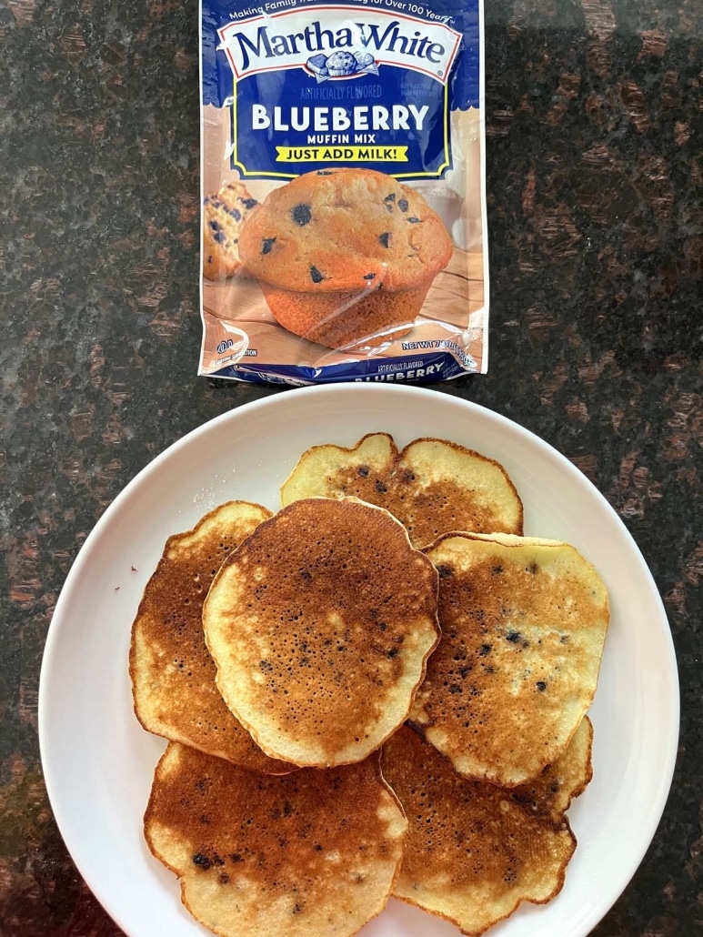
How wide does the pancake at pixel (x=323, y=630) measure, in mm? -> It measures about 98 mm.
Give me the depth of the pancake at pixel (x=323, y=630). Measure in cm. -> About 38.5 cm.
